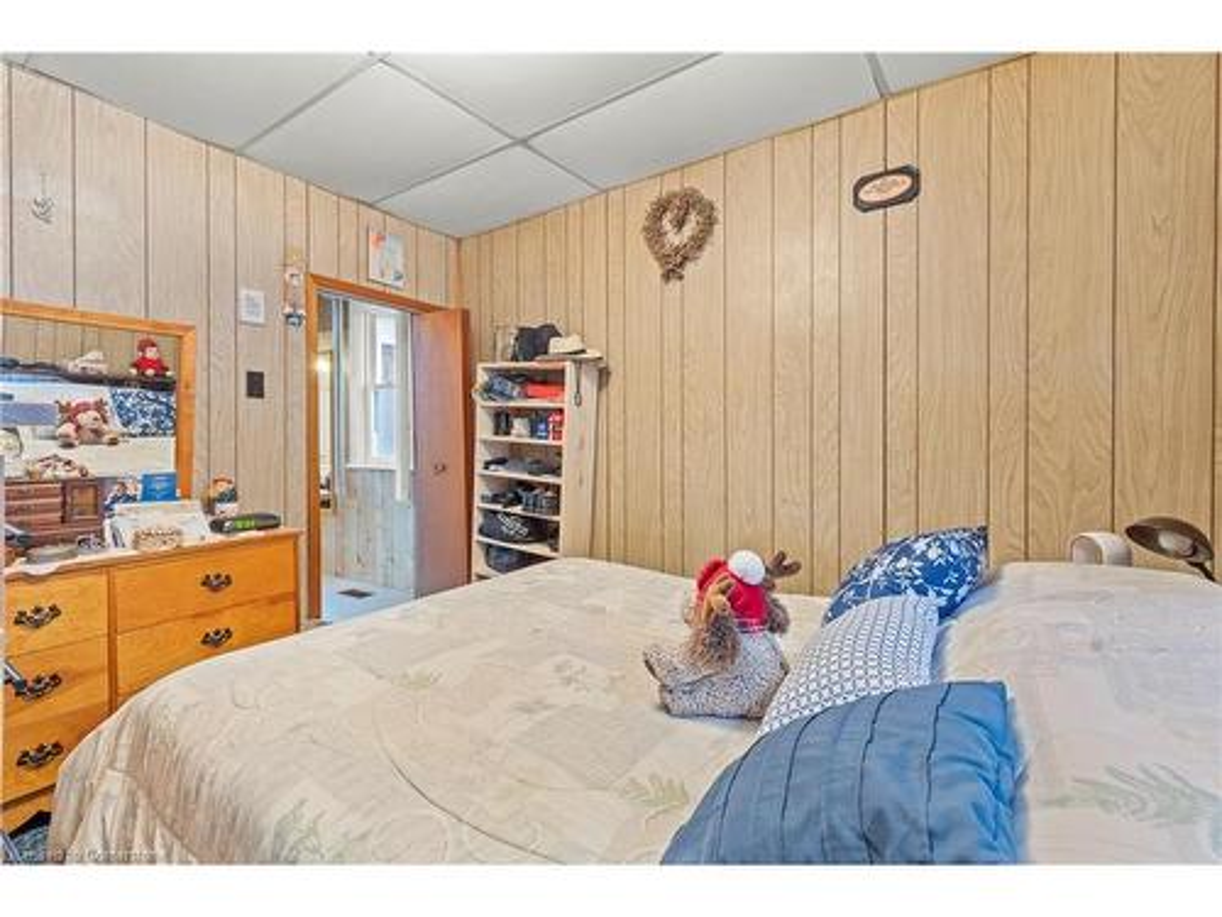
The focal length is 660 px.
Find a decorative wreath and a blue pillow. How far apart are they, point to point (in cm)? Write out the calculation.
Decorative wreath: at (678, 231), depth ≈ 245.0 cm
Blue pillow: at (868, 786), depth ≈ 66.9 cm
Offset across the image ≈ 117.1 cm
Depth offset = 245.0 − 66.9 = 178.1 cm
Distance = √(offset across the image² + depth offset²) = √(117.1² + 178.1²) = 213.1 cm
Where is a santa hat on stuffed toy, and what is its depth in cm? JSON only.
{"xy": [741, 588], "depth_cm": 121.1}
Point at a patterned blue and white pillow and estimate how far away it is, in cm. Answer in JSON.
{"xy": [859, 659], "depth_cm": 99.4}
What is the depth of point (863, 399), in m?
2.065
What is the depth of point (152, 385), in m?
2.109
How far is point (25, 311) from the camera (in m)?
1.834
